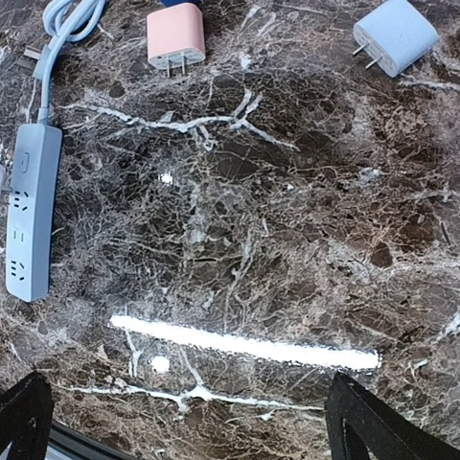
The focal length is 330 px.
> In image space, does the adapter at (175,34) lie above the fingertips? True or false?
true
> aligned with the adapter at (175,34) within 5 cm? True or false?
false
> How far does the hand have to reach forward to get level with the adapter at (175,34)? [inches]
~7.5 in
